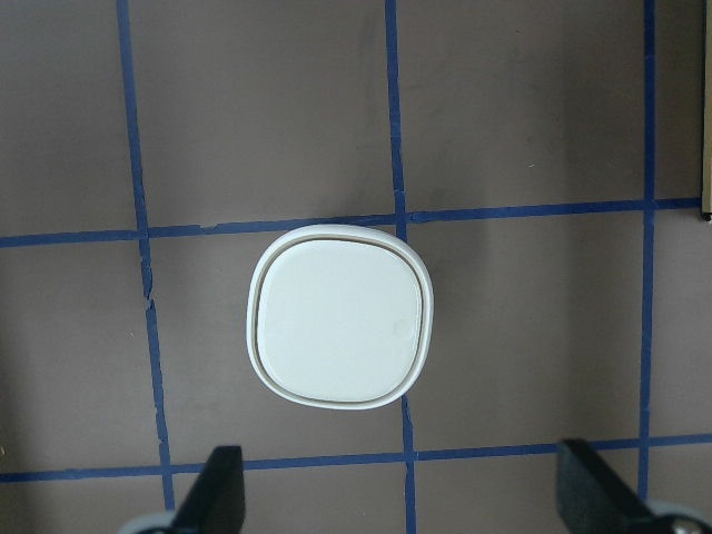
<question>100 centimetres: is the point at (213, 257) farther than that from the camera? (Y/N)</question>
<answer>N</answer>
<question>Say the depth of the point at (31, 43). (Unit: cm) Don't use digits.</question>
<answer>Forty-six centimetres</answer>
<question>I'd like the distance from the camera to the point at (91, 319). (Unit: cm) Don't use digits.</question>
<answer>Fifty centimetres</answer>
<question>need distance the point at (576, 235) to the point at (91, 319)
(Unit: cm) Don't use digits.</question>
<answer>Forty-eight centimetres</answer>
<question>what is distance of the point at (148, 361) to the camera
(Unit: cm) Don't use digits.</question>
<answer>Fifty-one centimetres</answer>
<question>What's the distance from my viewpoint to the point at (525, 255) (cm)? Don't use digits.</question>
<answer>Fifty centimetres</answer>
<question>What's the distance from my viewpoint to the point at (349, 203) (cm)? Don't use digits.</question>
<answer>Forty-nine centimetres</answer>
